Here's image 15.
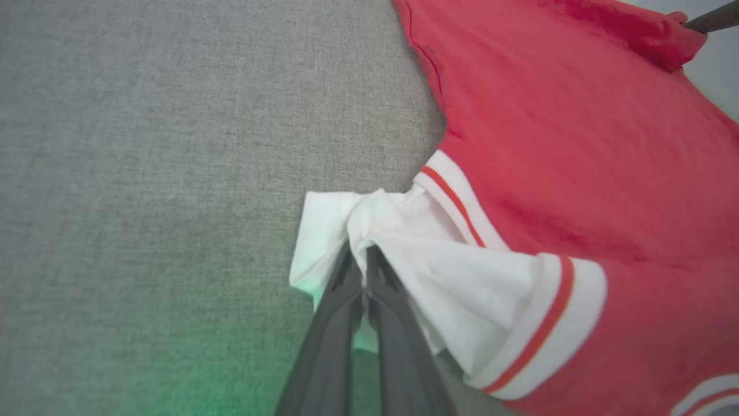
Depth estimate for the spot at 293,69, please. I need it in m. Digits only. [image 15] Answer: 0.135
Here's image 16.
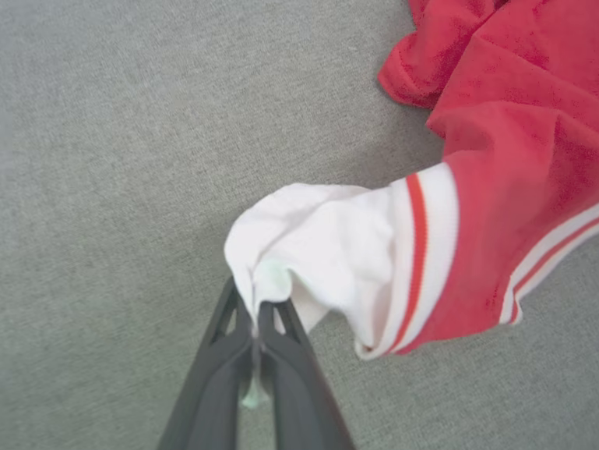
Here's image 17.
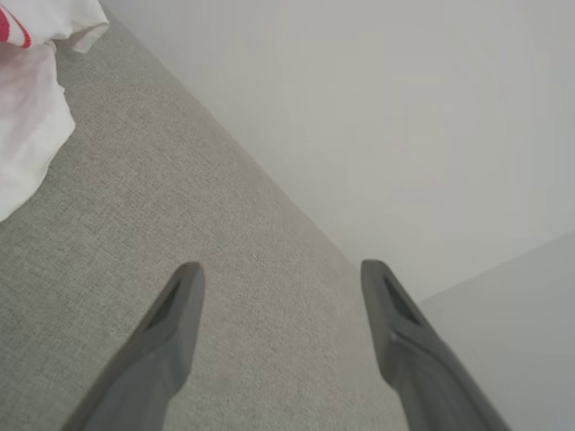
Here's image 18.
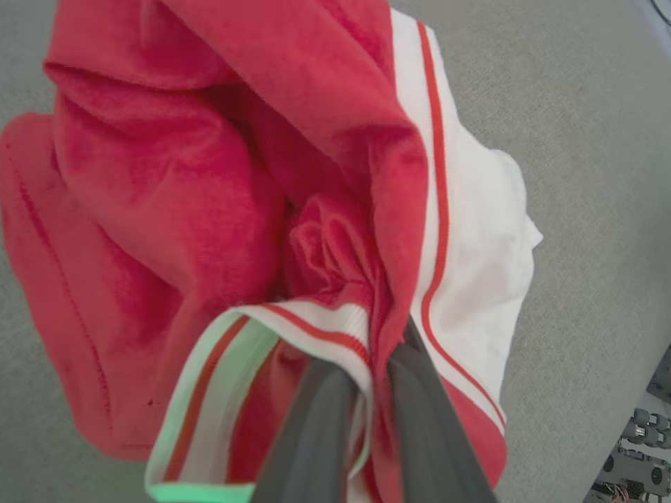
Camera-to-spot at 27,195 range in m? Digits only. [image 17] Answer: 0.182
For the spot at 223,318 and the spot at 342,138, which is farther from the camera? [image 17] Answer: spot at 342,138
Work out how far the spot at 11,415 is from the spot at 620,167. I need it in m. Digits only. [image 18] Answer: 0.395
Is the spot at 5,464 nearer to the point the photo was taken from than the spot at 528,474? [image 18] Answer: Yes
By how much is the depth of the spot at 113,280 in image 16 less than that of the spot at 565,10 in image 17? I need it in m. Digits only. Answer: 0.299
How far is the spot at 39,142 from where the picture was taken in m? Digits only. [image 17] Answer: 0.187
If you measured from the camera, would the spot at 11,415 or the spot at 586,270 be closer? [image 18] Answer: spot at 11,415
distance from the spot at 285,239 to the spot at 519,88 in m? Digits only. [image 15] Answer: 0.152
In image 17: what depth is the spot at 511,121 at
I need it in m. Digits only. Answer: 0.584
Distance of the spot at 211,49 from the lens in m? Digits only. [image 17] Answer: 0.537
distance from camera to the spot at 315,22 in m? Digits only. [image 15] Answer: 0.156
